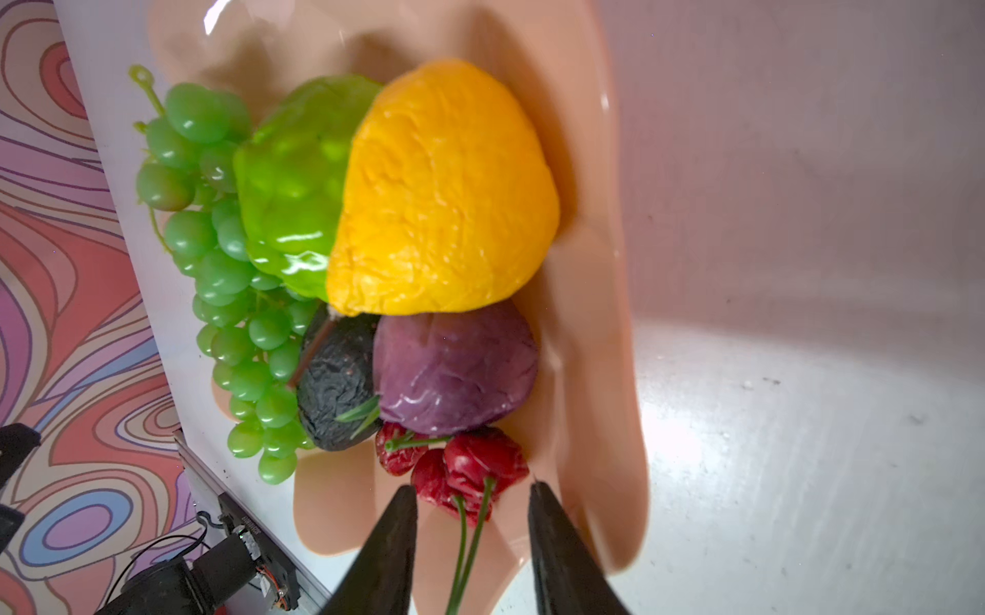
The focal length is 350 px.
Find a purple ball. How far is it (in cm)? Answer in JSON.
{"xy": [453, 364], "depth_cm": 10.0}
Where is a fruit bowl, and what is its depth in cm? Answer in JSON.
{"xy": [251, 47], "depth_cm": 14.7}
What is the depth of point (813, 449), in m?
0.106
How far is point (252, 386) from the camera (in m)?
0.171
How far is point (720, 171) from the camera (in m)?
0.102
